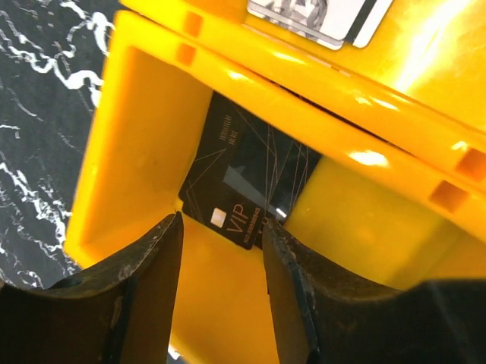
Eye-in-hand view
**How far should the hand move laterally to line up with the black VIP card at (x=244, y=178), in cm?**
right by 1.3 cm

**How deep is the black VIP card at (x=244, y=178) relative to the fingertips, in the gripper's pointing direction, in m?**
0.045 m

